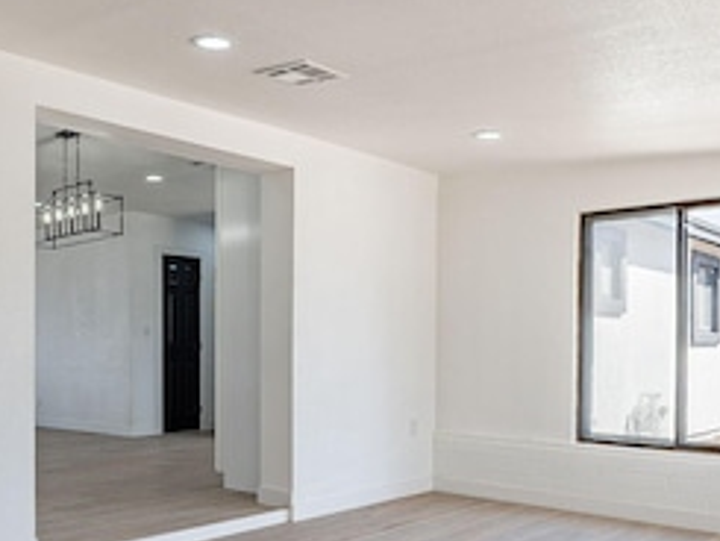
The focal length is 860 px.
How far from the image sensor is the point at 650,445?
6024 mm

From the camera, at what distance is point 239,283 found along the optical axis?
6.34 meters

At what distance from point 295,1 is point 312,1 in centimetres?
7

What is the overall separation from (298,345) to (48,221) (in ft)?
14.2

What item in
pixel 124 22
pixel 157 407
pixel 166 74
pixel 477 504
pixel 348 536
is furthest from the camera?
pixel 157 407

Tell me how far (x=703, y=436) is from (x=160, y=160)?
455 centimetres

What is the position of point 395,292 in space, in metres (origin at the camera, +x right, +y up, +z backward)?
(0.22, -0.18, -6.36)

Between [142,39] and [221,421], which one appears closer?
[142,39]

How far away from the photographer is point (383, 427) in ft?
20.2

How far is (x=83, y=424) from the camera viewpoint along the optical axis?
33.0ft

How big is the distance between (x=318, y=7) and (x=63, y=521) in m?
3.26

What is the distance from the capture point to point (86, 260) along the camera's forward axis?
10.3 metres

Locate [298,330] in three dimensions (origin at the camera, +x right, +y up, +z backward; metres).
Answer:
(-0.41, -0.39, -5.40)

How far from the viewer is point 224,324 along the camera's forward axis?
643 cm

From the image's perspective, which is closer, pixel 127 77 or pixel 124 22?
pixel 124 22

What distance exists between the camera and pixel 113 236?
32.4 ft

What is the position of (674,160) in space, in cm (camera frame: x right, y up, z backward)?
(199, 68, -611)

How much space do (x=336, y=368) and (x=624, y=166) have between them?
7.86 feet

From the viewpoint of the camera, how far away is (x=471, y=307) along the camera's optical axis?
669 cm

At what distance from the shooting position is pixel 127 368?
380 inches

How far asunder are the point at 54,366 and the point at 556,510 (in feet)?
22.4

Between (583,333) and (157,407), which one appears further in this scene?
(157,407)

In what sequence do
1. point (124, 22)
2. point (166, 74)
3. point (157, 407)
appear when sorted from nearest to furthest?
point (124, 22)
point (166, 74)
point (157, 407)
